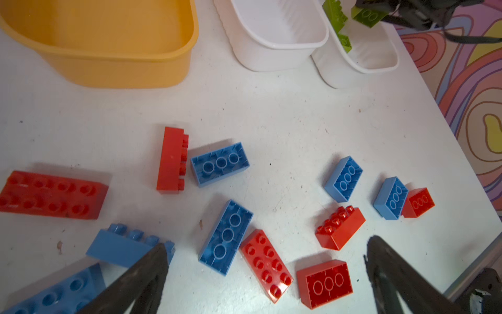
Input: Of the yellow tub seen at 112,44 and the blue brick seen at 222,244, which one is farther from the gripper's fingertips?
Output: The yellow tub.
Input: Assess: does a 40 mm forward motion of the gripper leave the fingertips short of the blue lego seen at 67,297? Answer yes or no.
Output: No.
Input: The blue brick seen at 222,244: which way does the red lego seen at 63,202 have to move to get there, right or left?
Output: Right.
